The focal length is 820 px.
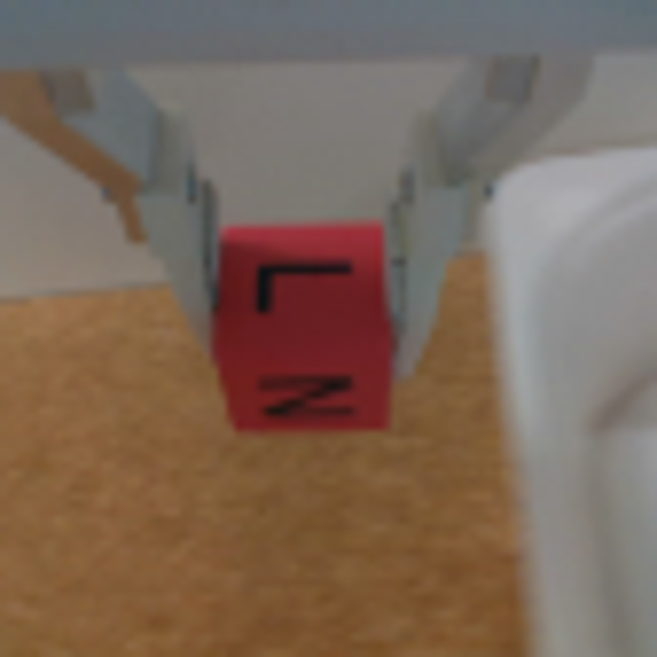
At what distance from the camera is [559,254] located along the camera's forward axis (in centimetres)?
27.8

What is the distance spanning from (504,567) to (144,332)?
22.7 centimetres

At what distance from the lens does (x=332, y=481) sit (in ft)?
1.195

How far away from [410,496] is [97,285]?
0.757 feet

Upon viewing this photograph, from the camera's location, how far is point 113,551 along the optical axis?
36.4cm

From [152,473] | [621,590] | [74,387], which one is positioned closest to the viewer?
[621,590]

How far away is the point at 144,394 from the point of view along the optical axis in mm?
417

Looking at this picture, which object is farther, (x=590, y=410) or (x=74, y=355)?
(x=74, y=355)

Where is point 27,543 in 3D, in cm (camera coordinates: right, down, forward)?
(-14.0, 9.7, 37.5)

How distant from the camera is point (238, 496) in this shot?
14.52 inches

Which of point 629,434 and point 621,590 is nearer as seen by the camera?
point 621,590

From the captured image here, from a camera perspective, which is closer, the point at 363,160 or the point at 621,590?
the point at 621,590

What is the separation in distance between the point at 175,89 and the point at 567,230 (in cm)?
21.8

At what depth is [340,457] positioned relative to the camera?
1.217ft

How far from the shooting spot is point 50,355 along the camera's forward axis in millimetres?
447

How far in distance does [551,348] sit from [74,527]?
23.3 cm

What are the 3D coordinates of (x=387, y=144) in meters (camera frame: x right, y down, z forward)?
(0.026, -0.093, 0.415)

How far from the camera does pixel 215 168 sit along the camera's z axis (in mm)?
434

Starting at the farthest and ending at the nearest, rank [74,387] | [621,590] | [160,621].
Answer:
[74,387] → [160,621] → [621,590]

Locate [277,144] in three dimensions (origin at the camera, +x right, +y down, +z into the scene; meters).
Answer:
(-0.030, -0.095, 0.420)

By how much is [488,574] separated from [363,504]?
0.060 m

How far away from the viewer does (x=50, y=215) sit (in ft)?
1.491
